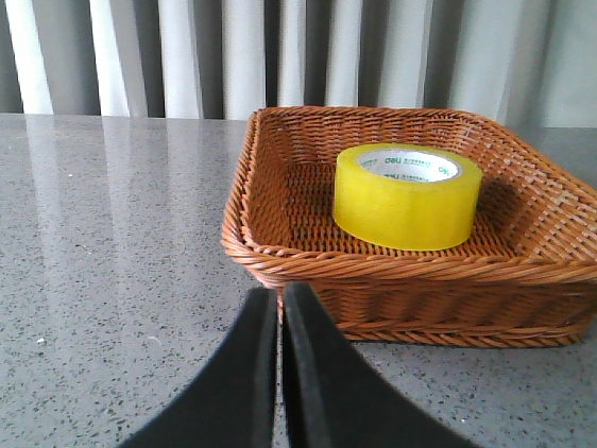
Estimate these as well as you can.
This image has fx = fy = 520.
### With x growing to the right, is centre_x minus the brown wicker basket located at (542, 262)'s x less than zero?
yes

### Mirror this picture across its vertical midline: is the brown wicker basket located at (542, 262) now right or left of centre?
left

